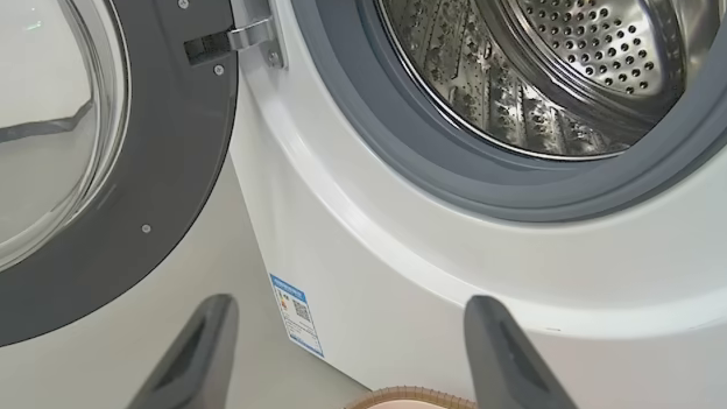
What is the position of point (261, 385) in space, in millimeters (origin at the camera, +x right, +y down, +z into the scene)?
(-125, 222, 684)

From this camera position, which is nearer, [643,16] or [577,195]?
[577,195]

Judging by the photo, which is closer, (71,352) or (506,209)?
(506,209)

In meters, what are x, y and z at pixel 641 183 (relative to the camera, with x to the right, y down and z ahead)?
(0.147, -0.011, 0.309)

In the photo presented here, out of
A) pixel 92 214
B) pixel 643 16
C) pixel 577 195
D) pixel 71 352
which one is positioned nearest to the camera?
pixel 577 195

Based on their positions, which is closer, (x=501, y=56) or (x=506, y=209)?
(x=506, y=209)

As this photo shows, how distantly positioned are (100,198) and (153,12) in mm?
148

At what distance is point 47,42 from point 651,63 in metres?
0.54

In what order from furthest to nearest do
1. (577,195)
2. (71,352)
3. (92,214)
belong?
1. (71,352)
2. (92,214)
3. (577,195)

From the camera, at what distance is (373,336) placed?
54.9 centimetres

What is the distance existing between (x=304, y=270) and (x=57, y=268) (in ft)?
0.77

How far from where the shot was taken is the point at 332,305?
578 millimetres

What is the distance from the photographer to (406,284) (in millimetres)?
467

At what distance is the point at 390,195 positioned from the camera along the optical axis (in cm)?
45.4

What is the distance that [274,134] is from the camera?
493 millimetres

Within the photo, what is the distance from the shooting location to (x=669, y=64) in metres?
0.56

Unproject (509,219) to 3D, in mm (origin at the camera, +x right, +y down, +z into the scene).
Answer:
(97, 11, 386)

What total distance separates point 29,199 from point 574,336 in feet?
1.29

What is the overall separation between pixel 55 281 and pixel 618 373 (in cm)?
42.0

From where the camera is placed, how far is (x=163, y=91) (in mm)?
426

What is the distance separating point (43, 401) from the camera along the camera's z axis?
701mm

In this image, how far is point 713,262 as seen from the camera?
0.984 ft

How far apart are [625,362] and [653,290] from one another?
0.166ft
